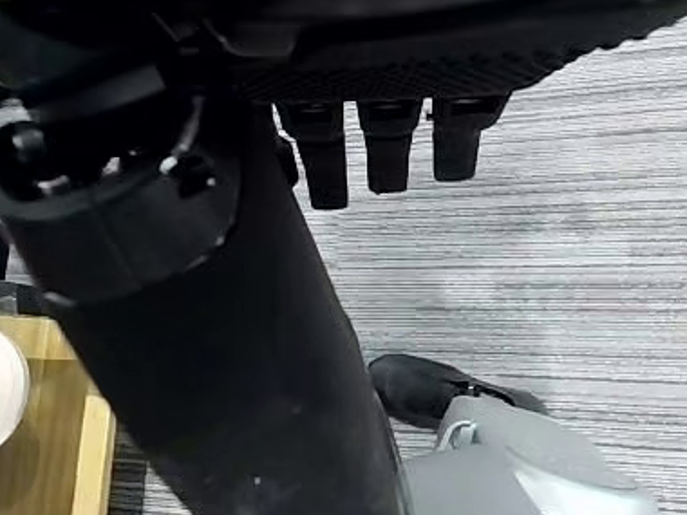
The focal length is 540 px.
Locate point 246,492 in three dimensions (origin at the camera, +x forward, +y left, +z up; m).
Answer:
(0.091, 0.016, -0.038)

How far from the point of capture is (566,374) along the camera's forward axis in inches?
22.88

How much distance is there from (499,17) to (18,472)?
0.66 m

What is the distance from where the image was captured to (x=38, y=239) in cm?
6.2

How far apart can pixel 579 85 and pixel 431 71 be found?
2.094ft

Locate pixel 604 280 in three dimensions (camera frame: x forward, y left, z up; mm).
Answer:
(588, -274, -23)

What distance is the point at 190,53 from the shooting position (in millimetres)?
60

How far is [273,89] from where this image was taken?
0.07 meters

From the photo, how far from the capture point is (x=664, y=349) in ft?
1.86

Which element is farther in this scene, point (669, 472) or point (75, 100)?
point (669, 472)

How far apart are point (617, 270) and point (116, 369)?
1.979 ft

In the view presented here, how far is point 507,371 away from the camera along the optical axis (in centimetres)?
59.3

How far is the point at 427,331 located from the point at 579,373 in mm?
158

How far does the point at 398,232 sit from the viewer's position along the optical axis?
0.64m

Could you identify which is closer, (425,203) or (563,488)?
(563,488)

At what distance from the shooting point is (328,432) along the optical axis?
0.09 m

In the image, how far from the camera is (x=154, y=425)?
0.08 metres

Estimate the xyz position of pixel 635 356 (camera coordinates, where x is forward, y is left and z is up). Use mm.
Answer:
(571, -295, -99)

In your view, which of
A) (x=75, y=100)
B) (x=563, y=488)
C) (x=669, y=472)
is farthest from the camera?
(x=669, y=472)

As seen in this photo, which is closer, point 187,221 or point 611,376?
point 187,221

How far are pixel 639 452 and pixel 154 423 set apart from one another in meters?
0.60

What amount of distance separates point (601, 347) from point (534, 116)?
26.5 centimetres

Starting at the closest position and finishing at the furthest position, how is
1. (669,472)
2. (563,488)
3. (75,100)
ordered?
(75,100) → (563,488) → (669,472)
